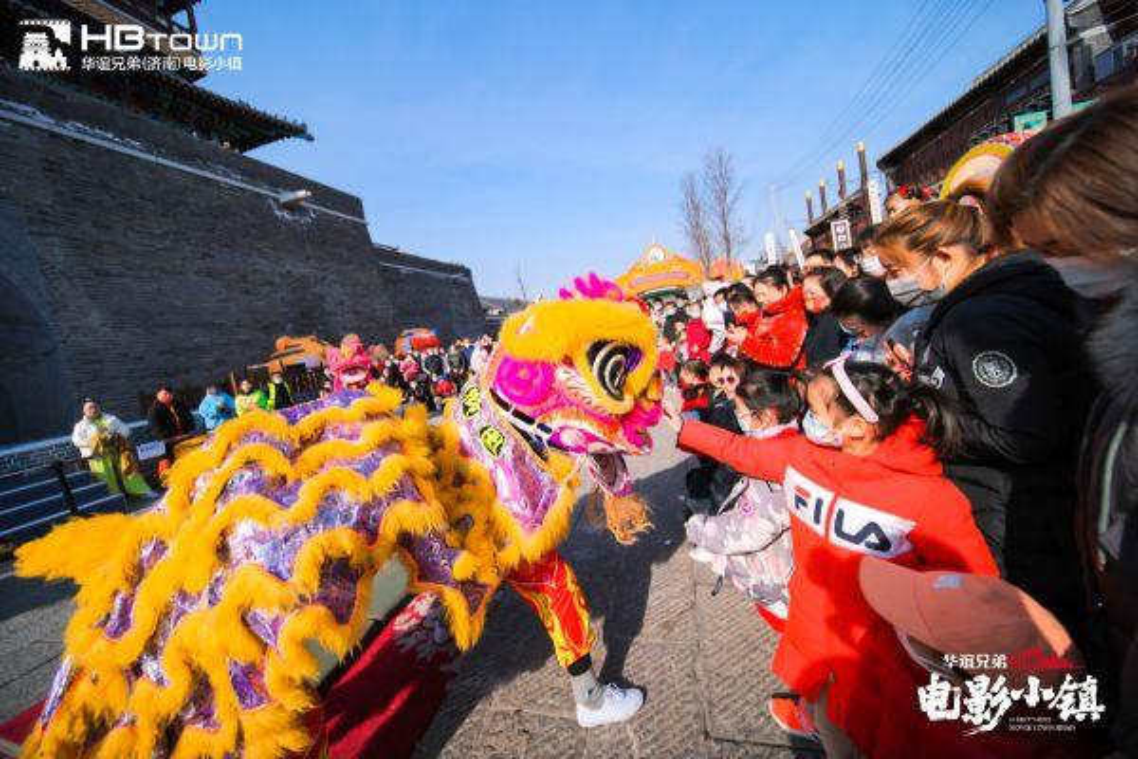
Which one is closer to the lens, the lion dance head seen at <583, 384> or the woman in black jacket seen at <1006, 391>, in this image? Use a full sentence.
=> Comparing the lion dance head seen at <583, 384> and the woman in black jacket seen at <1006, 391>, the smaller distance from the camera belongs to the woman in black jacket.
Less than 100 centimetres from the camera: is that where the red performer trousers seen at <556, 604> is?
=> no
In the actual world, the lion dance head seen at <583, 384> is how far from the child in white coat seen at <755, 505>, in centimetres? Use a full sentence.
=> The straight-line distance between the lion dance head seen at <583, 384> and the child in white coat seen at <755, 505> is 90.4 centimetres.
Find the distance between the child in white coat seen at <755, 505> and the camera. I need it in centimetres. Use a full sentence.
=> The child in white coat seen at <755, 505> lies at roughly 233.8 centimetres from the camera.
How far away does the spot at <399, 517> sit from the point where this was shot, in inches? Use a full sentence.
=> The camera is separated from the spot at <399, 517> by 63.7 inches.
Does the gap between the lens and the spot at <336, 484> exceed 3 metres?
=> no
